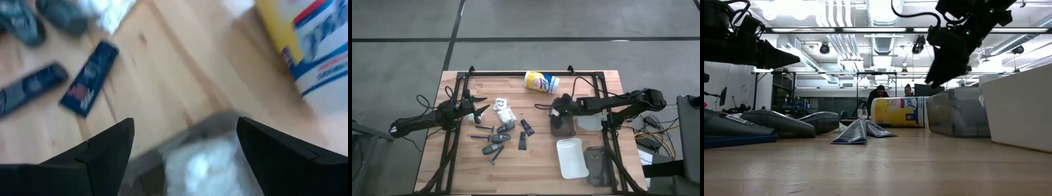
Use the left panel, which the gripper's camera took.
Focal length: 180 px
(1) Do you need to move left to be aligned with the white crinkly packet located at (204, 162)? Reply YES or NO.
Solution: NO
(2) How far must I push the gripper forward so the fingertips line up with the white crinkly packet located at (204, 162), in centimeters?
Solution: In the pointing direction, the distance still to close between the jaws and the white crinkly packet located at (204, 162) is 2.8 centimeters.
